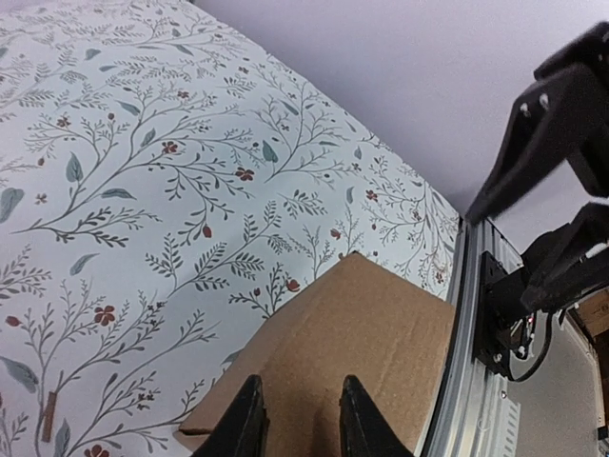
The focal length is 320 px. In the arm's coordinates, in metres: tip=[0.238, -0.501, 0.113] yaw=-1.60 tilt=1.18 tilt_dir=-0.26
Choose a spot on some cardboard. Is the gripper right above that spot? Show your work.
Cardboard: at (363, 323)
Where the gripper would land: (291, 394)
Offset right in the picture: about 0.030 m
Offset up in the picture: about 0.031 m
Picture right, in the arm's axes = (cos(yaw), sin(yaw)) = (cos(-1.60), sin(-1.60)) = (-0.029, -1.000)
Picture up, in the arm's axes = (-sin(yaw), cos(yaw)) = (1.000, -0.029)
Move = offset right * picture right + offset up * picture up = 0.030 * (-0.029, -1.000) + 0.031 * (1.000, -0.029) = (0.030, -0.031) m
Goal = tip + move = (0.238, -0.501) + (0.030, -0.031) = (0.268, -0.532) m
Distance to move = sqrt(0.030^2 + (-0.031)^2) = 0.043 m
Lined up (within 0.02 m)? 0.043 >= 0.02, so no
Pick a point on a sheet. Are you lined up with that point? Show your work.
Sheet: at (185, 183)
Where the gripper would land: (291, 394)
Offset right in the picture: about -0.051 m
Offset up in the picture: about 0.174 m
Picture right, in the arm's axes = (cos(yaw), sin(yaw)) = (cos(-1.60), sin(-1.60)) = (-0.029, -1.000)
Picture up, in the arm's axes = (-sin(yaw), cos(yaw)) = (1.000, -0.029)
Move = offset right * picture right + offset up * picture up = -0.051 * (-0.029, -1.000) + 0.174 * (1.000, -0.029) = (0.175, 0.046) m
Goal = tip + move = (0.238, -0.501) + (0.175, 0.046) = (0.413, -0.455) m
Distance to move = sqrt(0.175^2 + 0.046^2) = 0.181 m
Lined up (within 0.02 m)? 0.181 >= 0.02, so no
